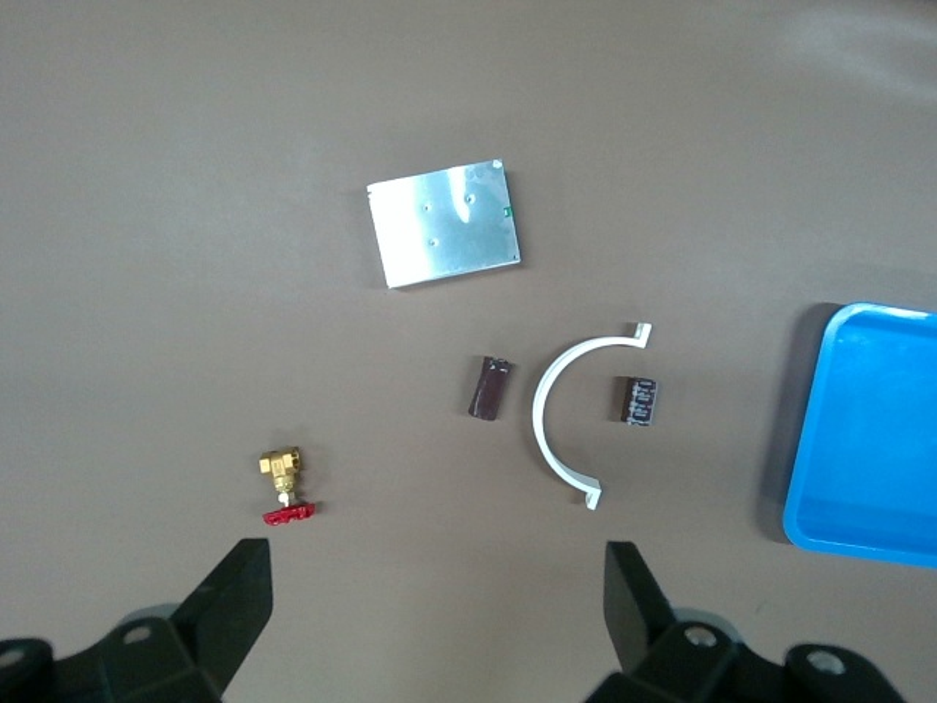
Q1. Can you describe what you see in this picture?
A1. Several small hardware parts, including a metal box, a brass valve, two dark cylinders and a curved white piece, lie on a plain grey-brown surface beside a blue tray, with black gripper parts along the bottom edge.

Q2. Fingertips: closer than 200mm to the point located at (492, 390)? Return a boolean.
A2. False

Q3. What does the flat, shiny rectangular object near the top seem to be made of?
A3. Metal

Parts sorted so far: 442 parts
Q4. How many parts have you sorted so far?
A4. 442 parts

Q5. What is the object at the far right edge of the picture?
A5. A blue tray

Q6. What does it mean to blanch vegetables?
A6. Boil briefly, then cool in ice water

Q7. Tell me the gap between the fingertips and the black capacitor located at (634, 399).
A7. 443mm.

